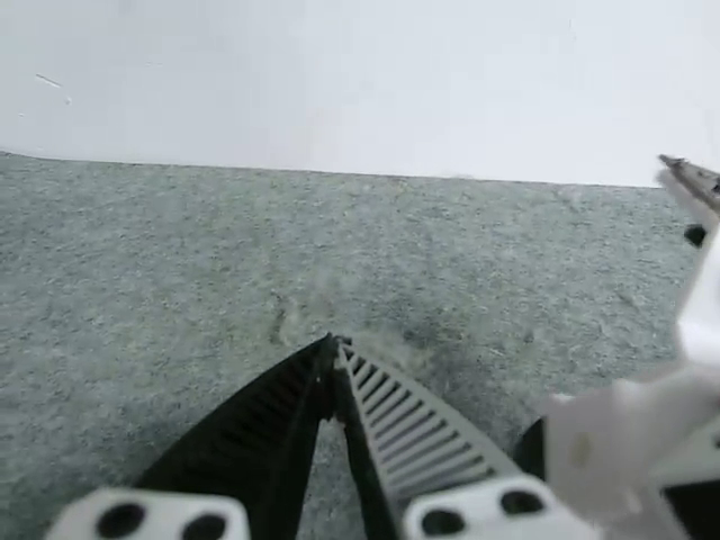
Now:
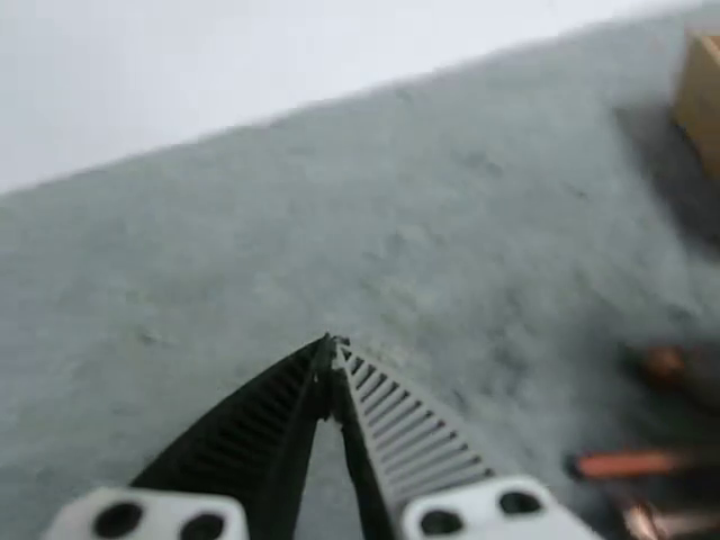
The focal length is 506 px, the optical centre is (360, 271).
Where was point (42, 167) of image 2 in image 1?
[215, 152]
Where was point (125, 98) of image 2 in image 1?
[309, 121]
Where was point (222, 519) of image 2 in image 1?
on the gripper
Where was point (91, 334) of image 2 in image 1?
[222, 314]
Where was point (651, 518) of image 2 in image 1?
out of view
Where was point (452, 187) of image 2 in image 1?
[589, 306]
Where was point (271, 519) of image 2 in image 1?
on the gripper
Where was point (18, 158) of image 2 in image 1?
[200, 138]
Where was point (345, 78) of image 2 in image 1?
[505, 168]
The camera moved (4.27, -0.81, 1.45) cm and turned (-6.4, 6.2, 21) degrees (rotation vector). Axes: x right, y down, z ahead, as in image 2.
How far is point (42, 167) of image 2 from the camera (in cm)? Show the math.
In image 1: (215, 152)
Lens distortion: small
Corrected for the turn = (215, 152) rotated by (6.4, -6.2, -21) degrees = (103, 161)
Disparity in x = 103 − 42 = 61 px
Pixels from centre = 103 − 360 = -257 px
Depth = (focal length × move right − pixels from centre × move ahead) ÷ disparity = (506 × 4.27 − (-257) × 1.45) ÷ 61 = (2160.62 − (-372.65)) ÷ 61 = 2533.27 ÷ 61 = 41.5 cm
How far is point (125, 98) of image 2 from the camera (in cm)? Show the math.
In image 1: (309, 121)
Lens distortion: small
Corrected for the turn = (309, 121) rotated by (6.4, -6.2, -21) degrees = (186, 95)
Disparity in x = 186 − 125 = 61 px
Pixels from centre = 186 − 360 = -174 px
Depth = (focal length × move right − pixels from centre × move ahead) ÷ disparity = (506 × 4.27 − (-174) × 1.45) ÷ 61 = (2160.62 − (-252.3)) ÷ 61 = 2412.92 ÷ 61 = 39.6 cm
